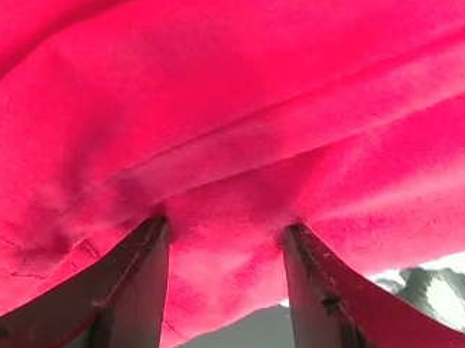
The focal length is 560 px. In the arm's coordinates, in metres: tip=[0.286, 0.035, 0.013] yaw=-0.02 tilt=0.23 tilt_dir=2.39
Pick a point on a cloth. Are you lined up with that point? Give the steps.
Cloth: at (395, 33)
Going straight down, the gripper lands at: (226, 236)
Offset right in the image ~ 0.033 m
Offset up in the image ~ 0.061 m
Image right, in the arm's axes = (cos(yaw), sin(yaw)) = (cos(-0.02), sin(-0.02)) = (1.000, -0.020)
Image up, in the arm's axes = (-sin(yaw), cos(yaw)) = (0.020, 1.000)
Move = offset right * image right + offset up * image up = 0.033 * (1.000, -0.020) + 0.061 * (0.020, 1.000) = (0.034, 0.060) m
New position = tip + move = (0.286, 0.035) + (0.034, 0.060) = (0.320, 0.095) m
Length of the move = sqrt(0.034**2 + 0.060**2) = 0.069 m
Lined up (within 0.02 m)? 0.069 >= 0.02, so no
